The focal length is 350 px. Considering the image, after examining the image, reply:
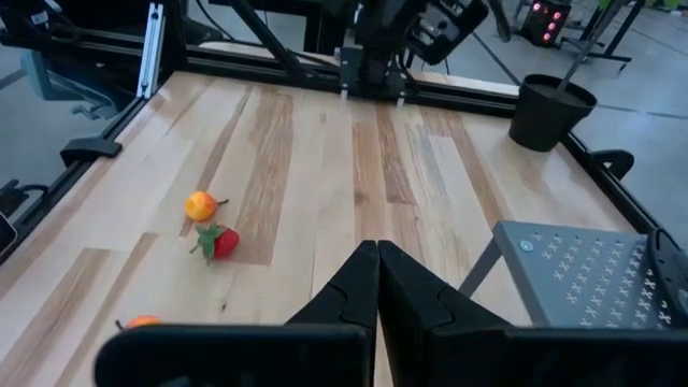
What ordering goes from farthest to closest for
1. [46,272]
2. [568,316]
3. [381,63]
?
[381,63], [46,272], [568,316]

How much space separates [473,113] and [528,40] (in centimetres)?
473.0

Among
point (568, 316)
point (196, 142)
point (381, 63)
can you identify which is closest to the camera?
point (568, 316)

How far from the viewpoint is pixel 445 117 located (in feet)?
2.152

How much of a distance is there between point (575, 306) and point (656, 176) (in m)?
2.946

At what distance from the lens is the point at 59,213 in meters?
0.355

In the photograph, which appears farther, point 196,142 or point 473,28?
point 196,142

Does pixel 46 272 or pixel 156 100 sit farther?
pixel 156 100

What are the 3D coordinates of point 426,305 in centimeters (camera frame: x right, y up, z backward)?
(1.5, -2.0, -6.5)

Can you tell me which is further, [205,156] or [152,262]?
[205,156]

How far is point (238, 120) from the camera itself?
538mm

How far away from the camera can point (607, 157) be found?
1.899 feet

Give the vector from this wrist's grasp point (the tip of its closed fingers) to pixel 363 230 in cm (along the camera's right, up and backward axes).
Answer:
(1.2, -2.2, -29.7)

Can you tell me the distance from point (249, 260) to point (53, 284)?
16.5 cm

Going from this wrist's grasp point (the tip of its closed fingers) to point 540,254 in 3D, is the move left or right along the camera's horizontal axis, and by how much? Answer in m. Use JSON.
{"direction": "right", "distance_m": 0.118}

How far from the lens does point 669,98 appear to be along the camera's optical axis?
11.670ft

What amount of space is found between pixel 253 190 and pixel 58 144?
1746mm

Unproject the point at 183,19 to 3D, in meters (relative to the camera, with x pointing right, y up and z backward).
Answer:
(-0.278, 0.304, -0.599)

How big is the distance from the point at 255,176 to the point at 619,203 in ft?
1.754

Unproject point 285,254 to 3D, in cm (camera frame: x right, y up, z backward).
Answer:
(-6.1, -6.1, -36.3)

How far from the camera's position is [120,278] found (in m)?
0.313

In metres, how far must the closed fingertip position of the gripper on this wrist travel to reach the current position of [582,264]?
0.189

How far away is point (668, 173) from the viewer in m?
2.411

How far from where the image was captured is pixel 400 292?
73mm

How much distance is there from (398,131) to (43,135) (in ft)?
6.167

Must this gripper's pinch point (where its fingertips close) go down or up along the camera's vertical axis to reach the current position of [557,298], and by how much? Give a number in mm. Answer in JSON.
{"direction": "down", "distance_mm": 42}

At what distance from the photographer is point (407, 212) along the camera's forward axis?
442 mm
